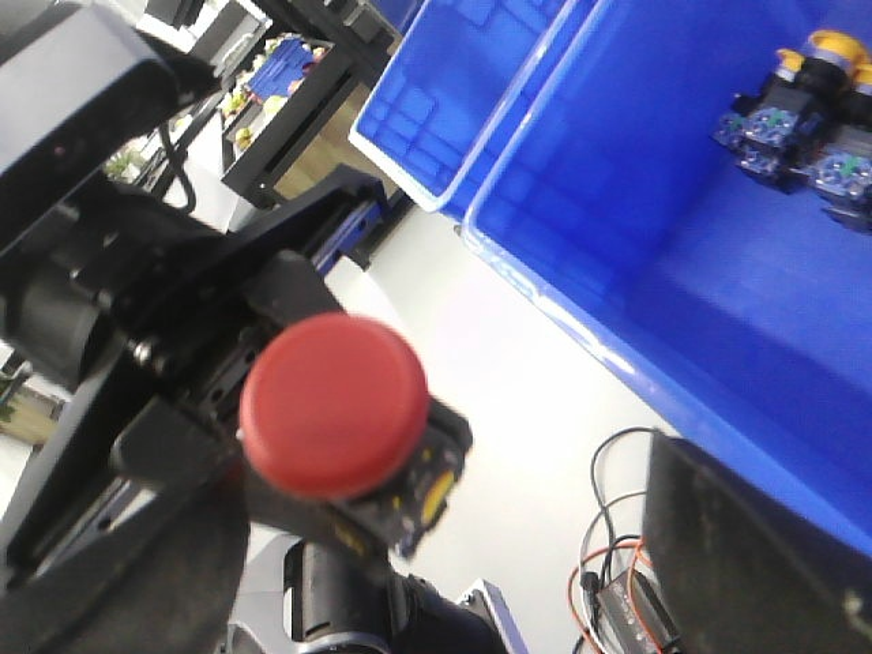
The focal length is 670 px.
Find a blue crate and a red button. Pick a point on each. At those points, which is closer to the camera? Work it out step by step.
Blue crate: pixel (710, 285), depth ~ 49.2 cm
Red button: pixel (334, 402), depth ~ 13.1 cm
Comparison: 13.1 < 49.2
Closer: red button
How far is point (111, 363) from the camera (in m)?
0.183
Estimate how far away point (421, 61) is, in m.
0.911
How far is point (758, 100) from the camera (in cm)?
48.9
